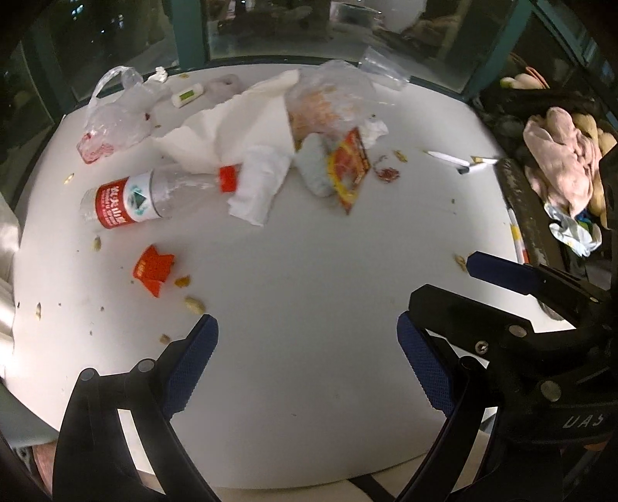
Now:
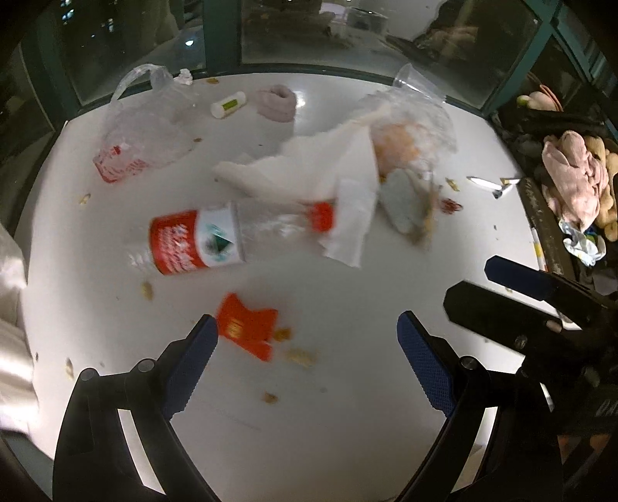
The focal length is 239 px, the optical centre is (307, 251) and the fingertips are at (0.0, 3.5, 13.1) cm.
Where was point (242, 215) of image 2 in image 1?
[157, 177]
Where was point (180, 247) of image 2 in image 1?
[113, 203]
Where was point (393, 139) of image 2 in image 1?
[310, 106]
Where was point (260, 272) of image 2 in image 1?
[177, 227]
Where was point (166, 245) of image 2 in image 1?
[105, 203]
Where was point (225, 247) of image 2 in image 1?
[142, 202]
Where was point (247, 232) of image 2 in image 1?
[159, 189]
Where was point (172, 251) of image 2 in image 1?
[108, 207]
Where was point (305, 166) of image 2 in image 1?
[209, 134]
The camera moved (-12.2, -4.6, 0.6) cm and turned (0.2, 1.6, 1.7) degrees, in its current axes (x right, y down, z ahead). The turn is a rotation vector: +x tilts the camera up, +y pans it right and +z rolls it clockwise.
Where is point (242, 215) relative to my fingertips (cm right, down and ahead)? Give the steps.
Match in image 1: (157, 177)
Lens distortion: too large to triangulate
Estimated depth ≈ 21.6 cm
Right of the camera = (x - centre x) · depth / focal length = (242 - 307) · 21.6 / 239 = -5.9 cm
Down from the camera = (y - centre y) · depth / focal length = (215 - 251) · 21.6 / 239 = -3.3 cm
From the fingertips = (right, down, depth) - fingertips = (-5.9, -3.3, 21.6) - (0.0, 3.5, 13.1) = (-5.9, -6.8, 8.5) cm
Is that point where the fingertips would close? no
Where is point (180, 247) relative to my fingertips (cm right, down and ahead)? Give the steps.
Match in image 1: (113, 203)
Lens distortion: too large to triangulate
Estimated depth ≈ 20.0 cm
Right of the camera ≈ -11.7 cm
Down from the camera ≈ -0.3 cm
From the fingertips = (right, down, depth) - fingertips = (-11.7, -0.3, 20.0) - (0.0, 3.5, 13.1) = (-11.7, -3.8, 6.9) cm
Is that point where the fingertips would close? no
